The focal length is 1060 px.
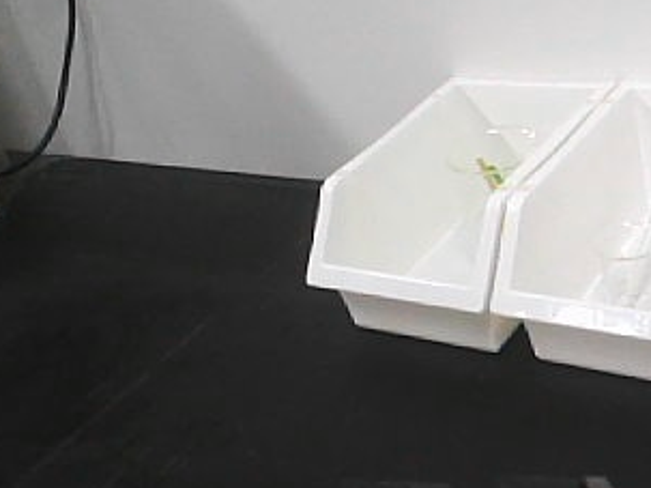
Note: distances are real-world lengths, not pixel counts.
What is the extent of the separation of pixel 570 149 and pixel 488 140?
165 millimetres

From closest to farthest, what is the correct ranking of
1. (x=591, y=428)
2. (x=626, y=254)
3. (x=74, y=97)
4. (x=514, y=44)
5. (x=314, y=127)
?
(x=591, y=428)
(x=626, y=254)
(x=514, y=44)
(x=314, y=127)
(x=74, y=97)

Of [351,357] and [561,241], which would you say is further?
[351,357]

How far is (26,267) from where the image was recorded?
107.8 cm

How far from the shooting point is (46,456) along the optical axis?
2.585 ft

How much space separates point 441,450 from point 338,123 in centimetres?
43.0

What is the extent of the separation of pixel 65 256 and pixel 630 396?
0.618 meters

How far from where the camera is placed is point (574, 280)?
0.732 meters

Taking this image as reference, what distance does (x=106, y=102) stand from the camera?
3.973ft

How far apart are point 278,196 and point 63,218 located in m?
0.244

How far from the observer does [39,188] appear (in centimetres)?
125.8

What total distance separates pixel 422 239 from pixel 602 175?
0.168m

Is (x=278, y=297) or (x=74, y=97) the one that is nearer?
(x=278, y=297)

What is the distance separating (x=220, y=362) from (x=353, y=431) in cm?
15.9

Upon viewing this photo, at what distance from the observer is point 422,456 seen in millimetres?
665

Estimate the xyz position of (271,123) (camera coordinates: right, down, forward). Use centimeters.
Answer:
(-5.2, -11.9, 107.1)

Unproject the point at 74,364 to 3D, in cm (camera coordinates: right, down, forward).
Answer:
(-20.0, 9.8, 89.2)

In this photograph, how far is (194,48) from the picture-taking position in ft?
3.537

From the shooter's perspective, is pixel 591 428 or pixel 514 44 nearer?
pixel 591 428

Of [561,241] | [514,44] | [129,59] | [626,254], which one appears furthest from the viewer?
[129,59]

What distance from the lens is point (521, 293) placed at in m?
0.672

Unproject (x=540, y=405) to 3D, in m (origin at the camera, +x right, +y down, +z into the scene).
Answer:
(0.138, 0.105, 0.673)

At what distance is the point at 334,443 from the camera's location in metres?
0.704
